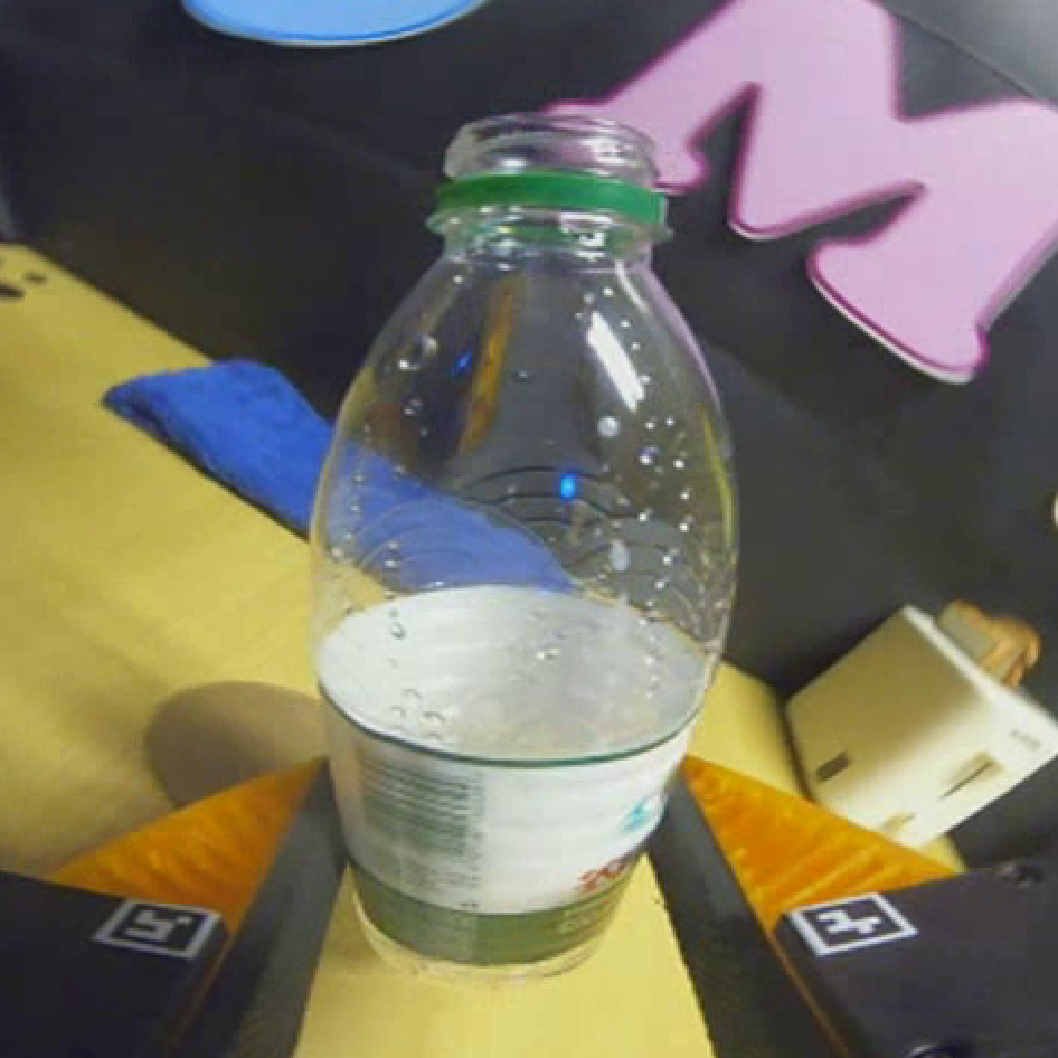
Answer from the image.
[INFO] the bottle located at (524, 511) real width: 6.2 centimetres
